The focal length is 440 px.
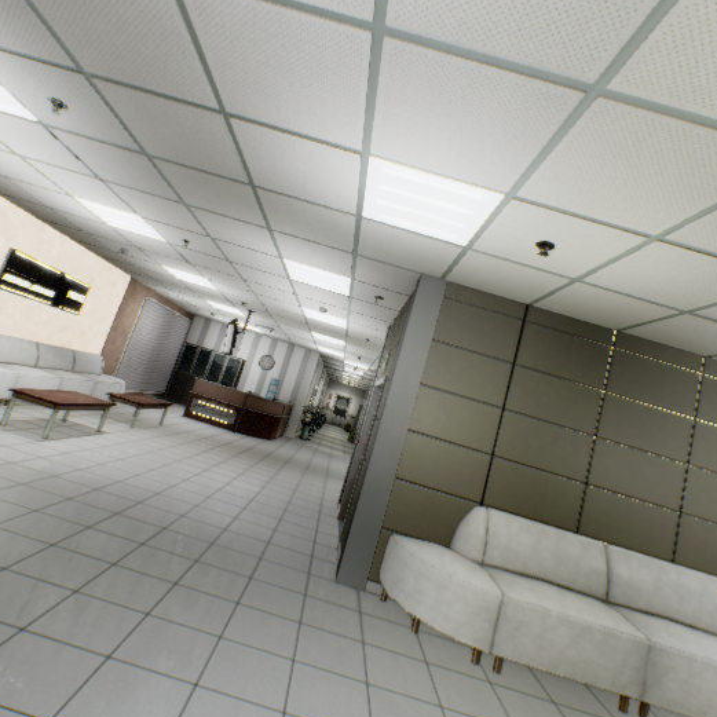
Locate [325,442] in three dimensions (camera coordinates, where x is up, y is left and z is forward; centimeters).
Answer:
(-341, 139, 1863)

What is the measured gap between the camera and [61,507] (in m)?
4.21

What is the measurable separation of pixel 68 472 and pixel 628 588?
239 inches

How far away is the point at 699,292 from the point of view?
3.46 metres

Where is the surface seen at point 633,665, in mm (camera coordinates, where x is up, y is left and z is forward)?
(-2415, -2182, 3721)

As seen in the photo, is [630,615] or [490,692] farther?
[630,615]

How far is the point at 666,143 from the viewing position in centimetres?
207

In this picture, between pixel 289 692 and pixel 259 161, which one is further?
pixel 259 161

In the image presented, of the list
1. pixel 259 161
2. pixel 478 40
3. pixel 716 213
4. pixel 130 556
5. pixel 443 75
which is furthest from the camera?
pixel 130 556

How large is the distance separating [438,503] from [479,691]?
1.57 meters

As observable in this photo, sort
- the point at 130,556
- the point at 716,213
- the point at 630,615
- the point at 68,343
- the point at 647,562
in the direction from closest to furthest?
the point at 716,213
the point at 130,556
the point at 630,615
the point at 647,562
the point at 68,343

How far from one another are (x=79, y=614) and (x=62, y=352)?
8435mm

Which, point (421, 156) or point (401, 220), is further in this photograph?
point (401, 220)

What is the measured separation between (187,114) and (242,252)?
10.3 ft

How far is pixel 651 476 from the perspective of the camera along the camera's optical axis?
475cm

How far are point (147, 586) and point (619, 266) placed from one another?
4295 mm

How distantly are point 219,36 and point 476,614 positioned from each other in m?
4.38

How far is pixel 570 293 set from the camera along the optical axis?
4.23 meters

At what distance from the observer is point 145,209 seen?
17.9ft

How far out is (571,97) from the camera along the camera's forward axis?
1952mm

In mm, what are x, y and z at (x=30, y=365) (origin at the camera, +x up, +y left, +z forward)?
(-102, 6427, 8570)

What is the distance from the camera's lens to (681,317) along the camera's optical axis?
4.03m

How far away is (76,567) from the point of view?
3278mm
